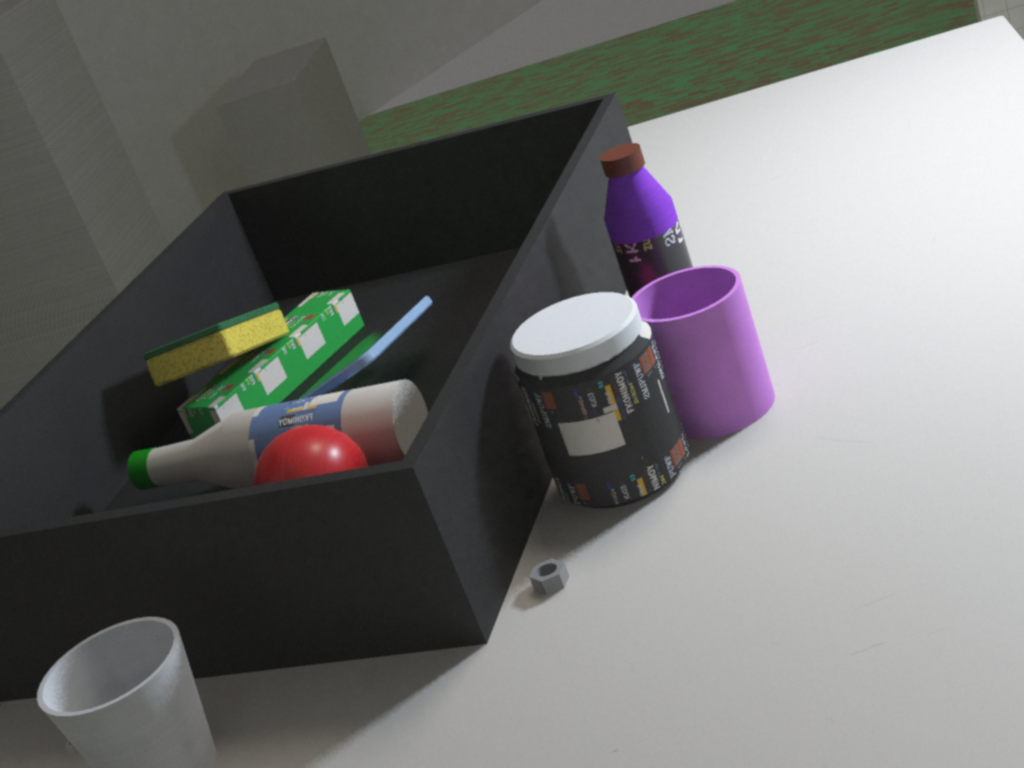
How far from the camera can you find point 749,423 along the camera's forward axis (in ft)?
3.192

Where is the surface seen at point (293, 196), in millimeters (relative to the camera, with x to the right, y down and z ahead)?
(-205, -176, 1424)

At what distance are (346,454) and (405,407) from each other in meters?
0.087

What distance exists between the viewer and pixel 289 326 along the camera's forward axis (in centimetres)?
130.0

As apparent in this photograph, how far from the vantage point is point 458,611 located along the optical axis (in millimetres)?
848

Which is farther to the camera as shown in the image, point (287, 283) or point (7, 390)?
point (7, 390)

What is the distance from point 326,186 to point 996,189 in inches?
23.55

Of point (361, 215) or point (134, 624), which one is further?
point (361, 215)

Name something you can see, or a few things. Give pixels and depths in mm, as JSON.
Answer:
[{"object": "nut", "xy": [549, 576], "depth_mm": 876}, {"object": "jar", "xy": [599, 400], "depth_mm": 899}]

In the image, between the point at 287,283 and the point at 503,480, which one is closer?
the point at 503,480

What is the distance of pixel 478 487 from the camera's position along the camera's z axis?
0.882 m

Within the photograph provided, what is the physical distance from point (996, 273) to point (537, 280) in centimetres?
31.7

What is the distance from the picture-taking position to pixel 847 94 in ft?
4.844

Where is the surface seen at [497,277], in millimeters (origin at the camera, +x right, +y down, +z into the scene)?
(-13, -94, 1346)

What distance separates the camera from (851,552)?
0.817 m

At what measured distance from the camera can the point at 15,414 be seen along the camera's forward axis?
3.637ft

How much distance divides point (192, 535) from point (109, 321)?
417mm

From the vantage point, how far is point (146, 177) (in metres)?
4.883
